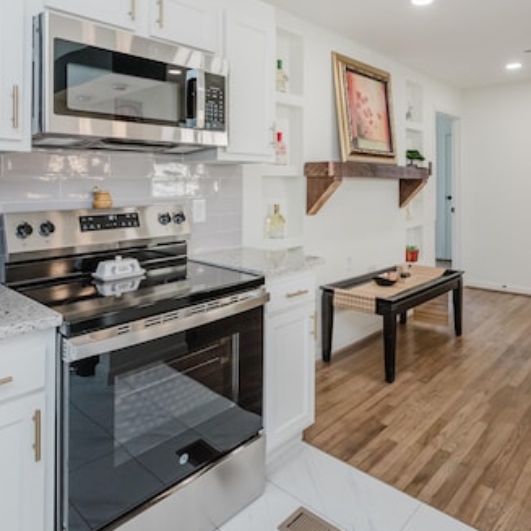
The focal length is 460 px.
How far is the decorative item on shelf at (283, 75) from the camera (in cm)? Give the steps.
Edge pixels: (282, 59), (282, 93)
Actual size ≈ 22.5 cm
Size in the image = 93 - 59 = 34 px
Depth = focal length × actual size / size in the image = 460 × 22.5 / 34 = 304.4 cm
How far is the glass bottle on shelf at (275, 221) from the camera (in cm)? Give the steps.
Edge pixels: (276, 203), (274, 239)
Actual size ≈ 23.4 cm
Size in the image = √((276 - 274)² + (239 - 203)²) = 36 px
Depth = focal length × actual size / size in the image = 460 × 23.4 / 36 = 299.0 cm
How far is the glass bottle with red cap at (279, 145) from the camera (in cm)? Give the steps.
Edge pixels: (279, 128), (282, 165)
Actual size ≈ 23.9 cm
Size in the image = √((282 - 279)² + (165 - 128)²) = 37 px
Depth = focal length × actual size / size in the image = 460 × 23.9 / 37 = 297.1 cm
